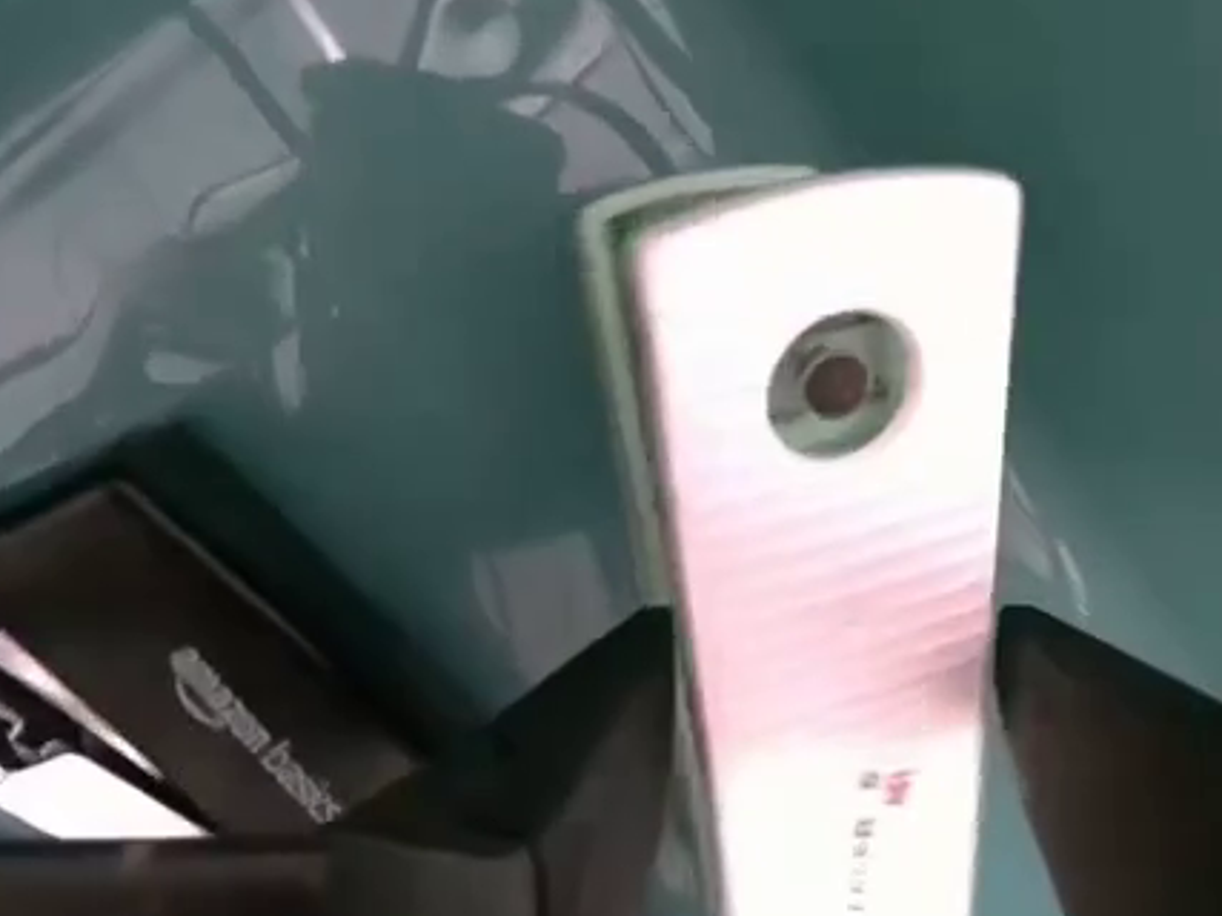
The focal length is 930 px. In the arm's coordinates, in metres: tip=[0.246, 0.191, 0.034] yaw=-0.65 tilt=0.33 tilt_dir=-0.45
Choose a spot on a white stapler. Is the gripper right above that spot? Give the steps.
White stapler: pixel (825, 496)
Spot straight below the gripper: (831, 637)
Offset right in the picture ≈ -0.008 m
Offset up in the picture ≈ 0.023 m
Picture right, in the arm's axes = (cos(yaw), sin(yaw)) = (cos(-0.65), sin(-0.65)) = (0.796, -0.605)
Picture up, in the arm's axes = (-sin(yaw), cos(yaw)) = (0.605, 0.796)
Move = offset right · picture right + offset up · picture up = -0.008 · (0.796, -0.605) + 0.023 · (0.605, 0.796) = (0.008, 0.023) m
Target = tip + move = (0.246, 0.191) + (0.008, 0.023) = (0.254, 0.214) m
Distance to move = √(0.008² + 0.023²) = 0.024 m
Lined up (within 0.02 m)? 0.024 ≥ 0.02, so no
